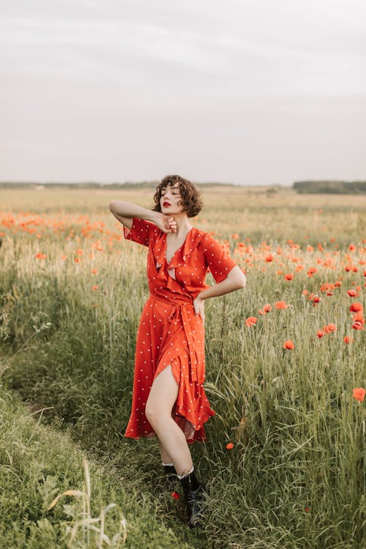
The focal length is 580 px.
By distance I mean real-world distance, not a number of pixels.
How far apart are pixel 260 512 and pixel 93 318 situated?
9.79 feet

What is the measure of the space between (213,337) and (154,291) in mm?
1040

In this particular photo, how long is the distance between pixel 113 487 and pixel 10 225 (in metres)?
9.70

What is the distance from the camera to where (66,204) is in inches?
1289

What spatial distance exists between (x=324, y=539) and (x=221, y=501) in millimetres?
619

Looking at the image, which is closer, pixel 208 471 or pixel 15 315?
pixel 208 471

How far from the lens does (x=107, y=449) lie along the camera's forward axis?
437cm

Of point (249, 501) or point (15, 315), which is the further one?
point (15, 315)

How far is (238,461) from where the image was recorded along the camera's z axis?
3582mm

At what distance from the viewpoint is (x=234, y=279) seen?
342cm

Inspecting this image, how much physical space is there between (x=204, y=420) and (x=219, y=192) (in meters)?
57.4

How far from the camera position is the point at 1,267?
7.79 metres

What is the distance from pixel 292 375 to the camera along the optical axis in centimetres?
357

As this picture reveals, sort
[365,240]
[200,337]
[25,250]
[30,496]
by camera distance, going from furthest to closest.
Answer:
[365,240] > [25,250] > [200,337] > [30,496]

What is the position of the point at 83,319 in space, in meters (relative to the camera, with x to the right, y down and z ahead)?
(-1.04, 0.47, 6.05)

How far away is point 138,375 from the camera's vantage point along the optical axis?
3.72 m

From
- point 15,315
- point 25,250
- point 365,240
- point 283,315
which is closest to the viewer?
point 283,315

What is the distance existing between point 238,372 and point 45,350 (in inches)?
104

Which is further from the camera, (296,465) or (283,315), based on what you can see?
(283,315)

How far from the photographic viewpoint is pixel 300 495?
297 centimetres

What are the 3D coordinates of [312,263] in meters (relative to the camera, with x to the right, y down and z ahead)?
(1.64, -0.14, 7.41)

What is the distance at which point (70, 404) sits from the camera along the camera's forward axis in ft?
16.7

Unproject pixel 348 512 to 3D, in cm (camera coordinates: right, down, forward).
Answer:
(82, 118, 290)
